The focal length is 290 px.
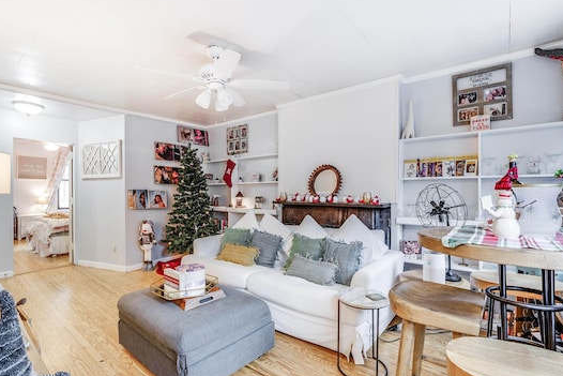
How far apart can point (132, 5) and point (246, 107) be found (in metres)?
2.69

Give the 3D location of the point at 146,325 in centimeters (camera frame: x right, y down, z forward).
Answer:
(-93, 94, 197)

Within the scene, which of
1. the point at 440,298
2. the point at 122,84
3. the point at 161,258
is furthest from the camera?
the point at 161,258

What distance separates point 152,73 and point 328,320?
10.1 feet

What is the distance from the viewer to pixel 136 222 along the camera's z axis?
15.8 ft

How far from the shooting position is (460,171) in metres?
3.15

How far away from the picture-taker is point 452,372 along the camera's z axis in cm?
82

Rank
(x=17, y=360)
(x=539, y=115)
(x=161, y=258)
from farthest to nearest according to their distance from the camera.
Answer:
(x=161, y=258), (x=539, y=115), (x=17, y=360)

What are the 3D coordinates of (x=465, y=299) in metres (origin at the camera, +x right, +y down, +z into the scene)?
(0.79, 0.48, 1.26)

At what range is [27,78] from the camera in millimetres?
3349

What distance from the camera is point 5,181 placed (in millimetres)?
2230

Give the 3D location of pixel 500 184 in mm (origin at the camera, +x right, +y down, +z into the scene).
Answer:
(801, -10, 1083)

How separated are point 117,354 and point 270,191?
3.26m

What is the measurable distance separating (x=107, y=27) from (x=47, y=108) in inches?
113

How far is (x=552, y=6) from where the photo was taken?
2.23m

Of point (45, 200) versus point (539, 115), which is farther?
point (45, 200)

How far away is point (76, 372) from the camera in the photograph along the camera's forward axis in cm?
203

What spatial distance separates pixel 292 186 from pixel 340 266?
197 cm

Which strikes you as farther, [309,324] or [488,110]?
[488,110]

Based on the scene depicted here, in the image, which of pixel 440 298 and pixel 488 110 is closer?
pixel 440 298

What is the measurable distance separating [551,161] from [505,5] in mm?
1522

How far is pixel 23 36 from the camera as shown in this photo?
248 centimetres

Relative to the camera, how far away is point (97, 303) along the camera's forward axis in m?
3.29
